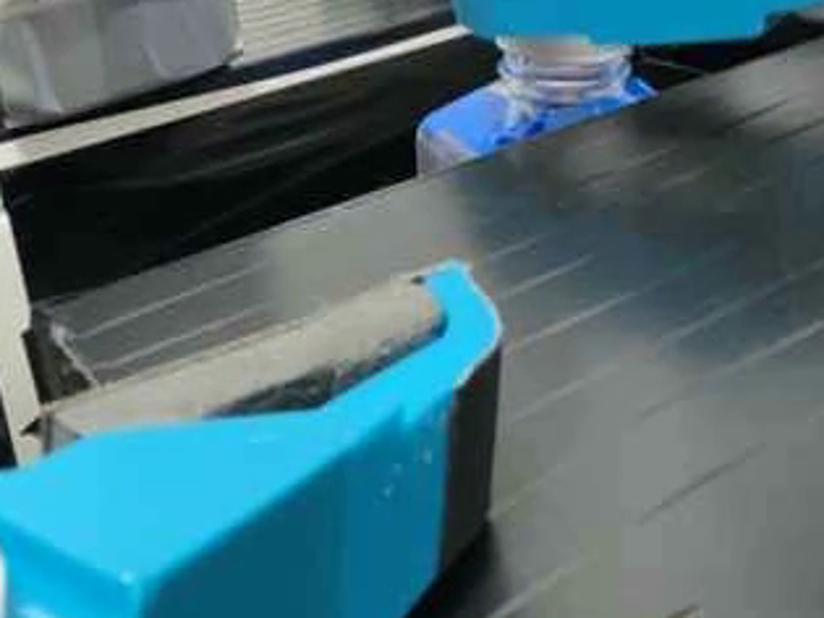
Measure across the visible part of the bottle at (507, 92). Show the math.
Physical span ≈ 6.7 cm
Edges: (422, 121), (630, 51)
Span in the image = √((630 − 422)² + (121 − 51)²) = 219 px
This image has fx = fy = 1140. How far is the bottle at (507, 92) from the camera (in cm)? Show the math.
Distance = focal length × physical span / span in the image = 1140 × 6.7 / 219 = 34.9 cm
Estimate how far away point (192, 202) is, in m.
0.65
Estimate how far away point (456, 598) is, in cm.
14.7
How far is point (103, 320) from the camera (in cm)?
23.0
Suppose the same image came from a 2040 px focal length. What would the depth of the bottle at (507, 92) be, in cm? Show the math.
Distance = focal length × physical span / span in the image = 2040 × 6.7 / 219 = 62.4 cm
